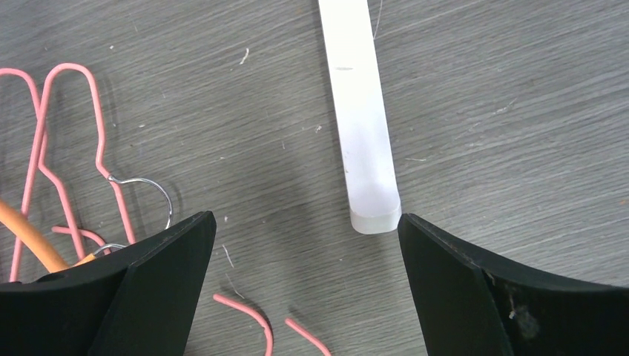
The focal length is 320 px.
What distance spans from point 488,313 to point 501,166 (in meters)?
0.15

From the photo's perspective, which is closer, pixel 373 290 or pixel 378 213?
pixel 378 213

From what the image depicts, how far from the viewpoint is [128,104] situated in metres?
0.23

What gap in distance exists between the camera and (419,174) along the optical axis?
0.665 ft

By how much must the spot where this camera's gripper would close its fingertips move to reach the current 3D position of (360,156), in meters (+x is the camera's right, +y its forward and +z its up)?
(0.032, 0.039, 0.033)

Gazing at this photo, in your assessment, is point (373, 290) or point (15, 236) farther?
point (15, 236)

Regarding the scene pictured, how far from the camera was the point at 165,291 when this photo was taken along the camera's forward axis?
3.98 inches

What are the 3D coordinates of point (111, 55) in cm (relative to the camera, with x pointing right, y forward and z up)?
(-14.6, 23.2, 9.2)

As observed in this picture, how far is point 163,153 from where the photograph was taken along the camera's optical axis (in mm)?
224

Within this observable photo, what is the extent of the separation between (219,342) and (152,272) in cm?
14.6

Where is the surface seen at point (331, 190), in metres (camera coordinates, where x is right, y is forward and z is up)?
(0.014, 0.209, -0.005)

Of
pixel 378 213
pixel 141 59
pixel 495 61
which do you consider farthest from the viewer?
pixel 141 59

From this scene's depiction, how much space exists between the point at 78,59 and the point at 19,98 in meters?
0.06

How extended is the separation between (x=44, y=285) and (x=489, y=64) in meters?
0.23

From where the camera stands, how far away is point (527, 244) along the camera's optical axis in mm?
193

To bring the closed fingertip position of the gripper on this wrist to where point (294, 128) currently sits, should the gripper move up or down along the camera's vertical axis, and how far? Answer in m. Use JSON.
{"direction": "up", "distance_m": 0.053}

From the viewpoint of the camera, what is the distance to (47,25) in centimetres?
23.9

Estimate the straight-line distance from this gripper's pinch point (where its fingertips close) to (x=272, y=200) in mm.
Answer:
68

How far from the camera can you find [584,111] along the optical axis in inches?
7.58

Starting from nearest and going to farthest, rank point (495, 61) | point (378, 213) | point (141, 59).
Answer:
1. point (378, 213)
2. point (495, 61)
3. point (141, 59)

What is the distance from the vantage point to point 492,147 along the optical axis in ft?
0.65

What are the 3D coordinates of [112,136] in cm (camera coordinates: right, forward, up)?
(-14.3, 22.9, 3.3)

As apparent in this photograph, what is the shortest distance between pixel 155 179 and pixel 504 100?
0.774 ft

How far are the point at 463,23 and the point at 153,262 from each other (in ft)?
0.72

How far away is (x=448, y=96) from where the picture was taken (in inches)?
7.97

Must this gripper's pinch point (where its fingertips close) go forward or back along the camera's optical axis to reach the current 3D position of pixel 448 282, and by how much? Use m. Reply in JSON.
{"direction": "back", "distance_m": 0.052}

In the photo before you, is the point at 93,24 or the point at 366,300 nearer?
the point at 366,300
